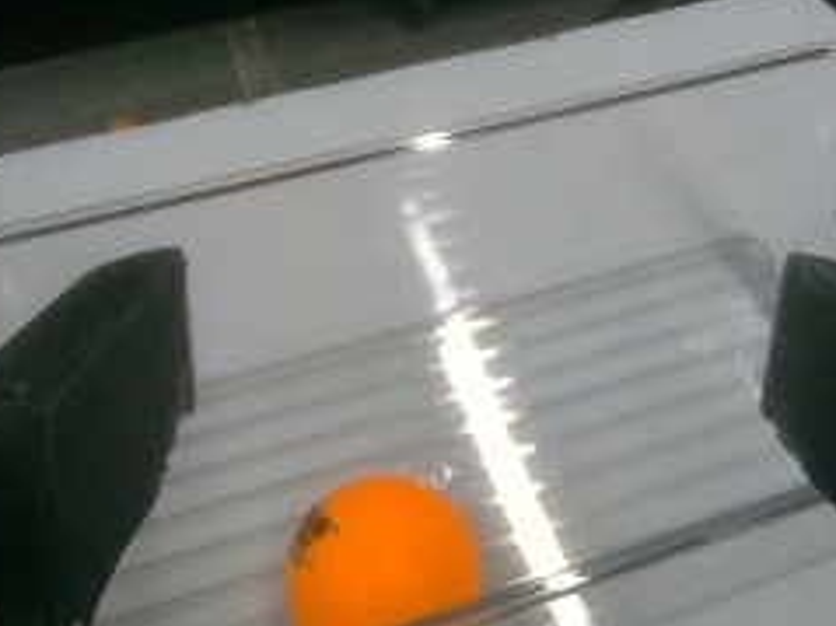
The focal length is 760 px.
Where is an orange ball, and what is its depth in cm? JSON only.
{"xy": [383, 561], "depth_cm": 14.3}
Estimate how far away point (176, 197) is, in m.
0.16
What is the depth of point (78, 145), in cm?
27.6
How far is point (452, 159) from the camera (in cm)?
17.8
